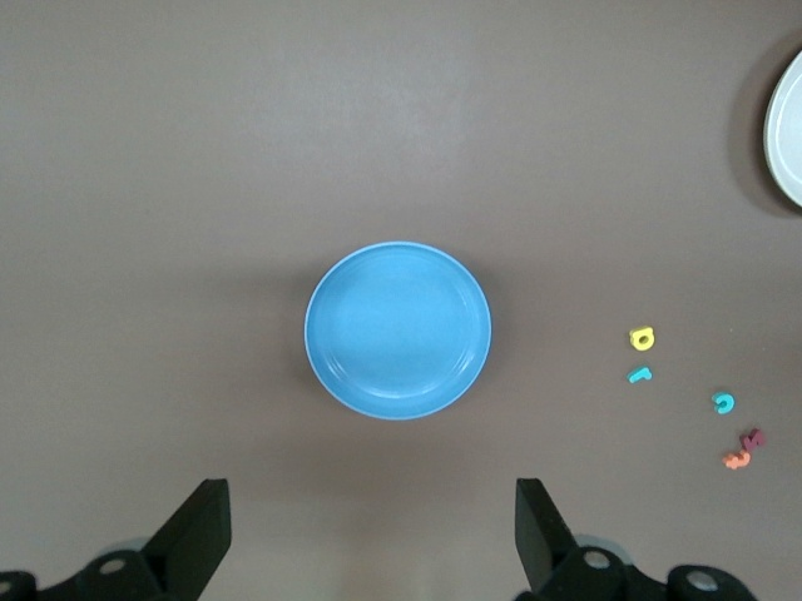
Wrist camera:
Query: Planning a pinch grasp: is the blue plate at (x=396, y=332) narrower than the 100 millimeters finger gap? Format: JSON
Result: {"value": false}
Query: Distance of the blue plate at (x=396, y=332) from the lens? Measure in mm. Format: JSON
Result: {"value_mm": 536}
